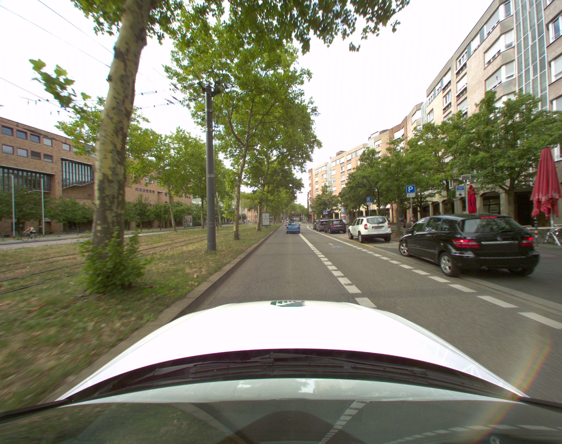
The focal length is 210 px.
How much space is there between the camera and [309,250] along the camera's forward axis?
1021 cm

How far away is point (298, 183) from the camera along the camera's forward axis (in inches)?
1327

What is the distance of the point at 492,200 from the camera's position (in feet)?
90.2

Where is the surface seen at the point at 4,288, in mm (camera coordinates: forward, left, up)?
(5106, 6817, -1626)

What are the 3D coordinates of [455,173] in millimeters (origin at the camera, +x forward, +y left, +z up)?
(16341, -13262, 3650)

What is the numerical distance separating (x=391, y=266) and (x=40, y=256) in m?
16.2

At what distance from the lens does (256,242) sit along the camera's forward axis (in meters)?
12.9

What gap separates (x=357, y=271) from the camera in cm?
608

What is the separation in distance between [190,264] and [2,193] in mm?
45361

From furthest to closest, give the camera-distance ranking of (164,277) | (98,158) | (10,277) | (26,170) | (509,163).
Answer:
(26,170) > (509,163) > (10,277) > (164,277) > (98,158)

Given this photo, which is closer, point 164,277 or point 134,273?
point 134,273

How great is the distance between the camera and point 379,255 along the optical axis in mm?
8575

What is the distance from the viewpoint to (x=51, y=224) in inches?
1804

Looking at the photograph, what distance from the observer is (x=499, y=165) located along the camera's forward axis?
40.4 ft

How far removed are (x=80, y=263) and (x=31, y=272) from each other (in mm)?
1249

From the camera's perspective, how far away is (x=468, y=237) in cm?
507

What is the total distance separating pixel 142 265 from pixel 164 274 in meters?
1.36

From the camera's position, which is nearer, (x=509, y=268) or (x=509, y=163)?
(x=509, y=268)

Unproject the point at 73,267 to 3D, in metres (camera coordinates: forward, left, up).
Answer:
(7.39, 7.43, -1.64)

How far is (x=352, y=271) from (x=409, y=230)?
10.5ft

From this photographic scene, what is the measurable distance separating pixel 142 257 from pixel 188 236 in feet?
67.0

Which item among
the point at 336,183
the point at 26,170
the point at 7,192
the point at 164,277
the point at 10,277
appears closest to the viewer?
the point at 164,277

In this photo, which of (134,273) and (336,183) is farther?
(336,183)
